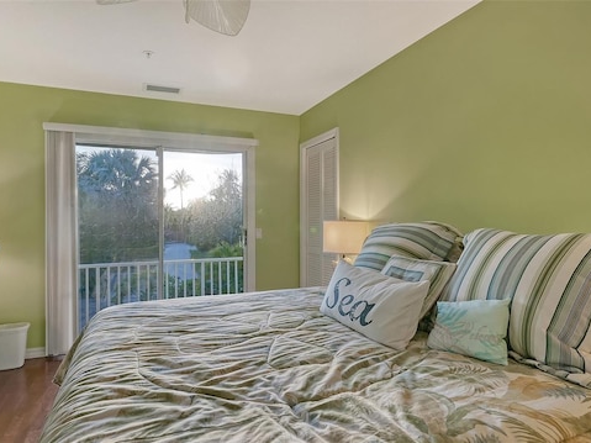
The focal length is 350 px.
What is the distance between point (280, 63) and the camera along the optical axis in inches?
110

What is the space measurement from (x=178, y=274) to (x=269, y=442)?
325cm

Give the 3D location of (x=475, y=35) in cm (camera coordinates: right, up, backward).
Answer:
(102, 106, -209)

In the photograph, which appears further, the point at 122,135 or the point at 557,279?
the point at 122,135

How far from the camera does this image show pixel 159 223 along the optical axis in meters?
3.52

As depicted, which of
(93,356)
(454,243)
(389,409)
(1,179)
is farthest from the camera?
(1,179)

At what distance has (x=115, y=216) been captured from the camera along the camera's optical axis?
3.36 meters

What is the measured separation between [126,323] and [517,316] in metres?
1.53

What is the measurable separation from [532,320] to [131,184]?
3359 mm

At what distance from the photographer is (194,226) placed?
373cm

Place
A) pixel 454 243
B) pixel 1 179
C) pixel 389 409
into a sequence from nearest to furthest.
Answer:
pixel 389 409 → pixel 454 243 → pixel 1 179

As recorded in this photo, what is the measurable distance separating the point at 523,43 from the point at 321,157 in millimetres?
2102

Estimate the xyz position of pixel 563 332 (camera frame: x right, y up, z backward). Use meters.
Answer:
(0.81, -0.34, -1.14)

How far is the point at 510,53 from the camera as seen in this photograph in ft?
6.29

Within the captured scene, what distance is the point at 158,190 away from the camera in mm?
3513

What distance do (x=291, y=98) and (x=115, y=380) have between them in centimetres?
314

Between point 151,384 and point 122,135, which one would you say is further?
point 122,135

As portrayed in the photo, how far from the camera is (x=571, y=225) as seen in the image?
1.67 m

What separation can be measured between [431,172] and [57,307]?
10.9 feet

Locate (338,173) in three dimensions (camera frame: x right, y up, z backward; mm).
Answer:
(395, 454, -3360)

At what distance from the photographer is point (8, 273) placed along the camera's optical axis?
2970mm

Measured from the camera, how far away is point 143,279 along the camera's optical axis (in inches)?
139
